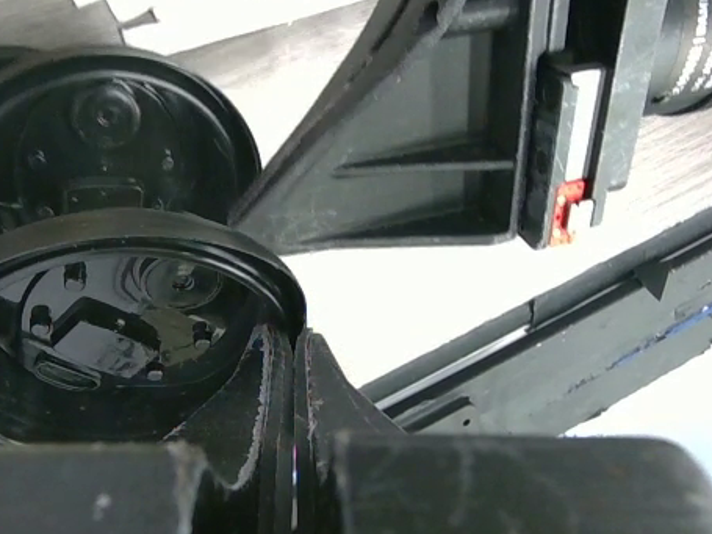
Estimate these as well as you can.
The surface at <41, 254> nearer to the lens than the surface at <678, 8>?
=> yes
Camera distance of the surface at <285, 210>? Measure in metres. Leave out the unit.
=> 0.171
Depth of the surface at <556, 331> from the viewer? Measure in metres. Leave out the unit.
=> 0.455
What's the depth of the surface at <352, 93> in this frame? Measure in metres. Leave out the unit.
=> 0.160
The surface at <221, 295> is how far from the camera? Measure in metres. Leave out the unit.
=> 0.146
